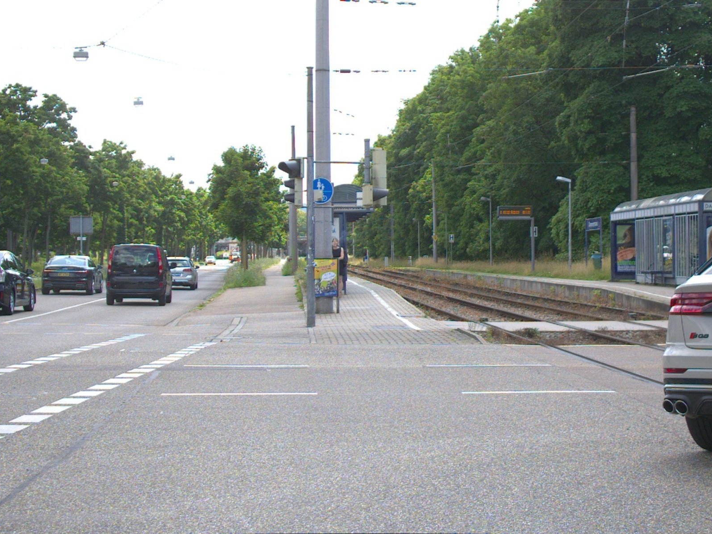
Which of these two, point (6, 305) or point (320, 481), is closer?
point (320, 481)

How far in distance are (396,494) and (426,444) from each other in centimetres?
230

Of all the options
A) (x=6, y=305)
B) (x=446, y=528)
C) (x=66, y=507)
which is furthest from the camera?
(x=6, y=305)

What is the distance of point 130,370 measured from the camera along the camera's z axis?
17928mm

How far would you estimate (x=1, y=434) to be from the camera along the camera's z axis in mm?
11851

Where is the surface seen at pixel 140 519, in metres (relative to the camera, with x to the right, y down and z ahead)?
(-1.15, 1.34, 8.13)

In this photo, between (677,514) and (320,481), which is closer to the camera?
(677,514)

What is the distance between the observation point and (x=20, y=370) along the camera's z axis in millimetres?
18012

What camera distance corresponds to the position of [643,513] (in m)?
8.25

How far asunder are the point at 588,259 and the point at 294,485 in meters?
67.3

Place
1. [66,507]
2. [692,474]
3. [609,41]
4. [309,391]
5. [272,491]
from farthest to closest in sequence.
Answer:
[609,41] > [309,391] > [692,474] > [272,491] > [66,507]

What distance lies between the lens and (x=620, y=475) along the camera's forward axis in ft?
31.7

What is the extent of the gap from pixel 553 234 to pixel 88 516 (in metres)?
68.2

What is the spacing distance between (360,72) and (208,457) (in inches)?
987

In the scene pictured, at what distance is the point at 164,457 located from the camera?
1057 centimetres

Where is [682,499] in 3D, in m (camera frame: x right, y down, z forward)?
(1.87, 1.32, 8.72)

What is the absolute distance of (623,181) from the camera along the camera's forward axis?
7344 centimetres

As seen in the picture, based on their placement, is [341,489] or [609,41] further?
[609,41]

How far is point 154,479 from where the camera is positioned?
31.4 ft

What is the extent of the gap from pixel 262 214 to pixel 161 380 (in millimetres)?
54282

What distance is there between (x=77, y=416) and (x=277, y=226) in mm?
59392

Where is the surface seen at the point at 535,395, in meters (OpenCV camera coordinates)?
(1.74, 1.23, 14.77)

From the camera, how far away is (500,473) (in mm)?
9758
